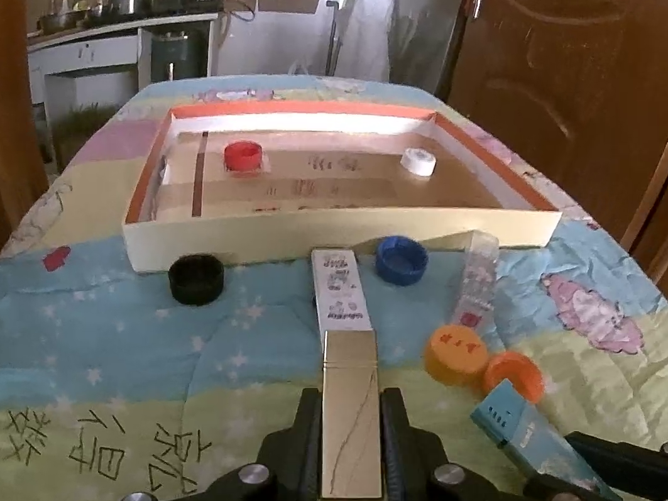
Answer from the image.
Query: left or right: which way does the white tape roll go to reach the black cap at 195,278?
Result: left
Query: Toward the gold bar, does the black cap at 195,278 need to move up or down in the image?
Result: down
Query: In the picture, would the gold bar be moved right or left to get to the red cap at 244,156?
Result: left
Query: Does the gold bar need to move down or up in the image so that it reaches the shallow orange-rimmed box at 331,185?
Result: up
Query: Is the gold bar narrow enough for fingers limited to a 3.6cm opening?
Result: Yes
Query: Destination is the red cap at 244,156. Moving the gold bar there: closer to the camera or farther from the camera?
Result: farther
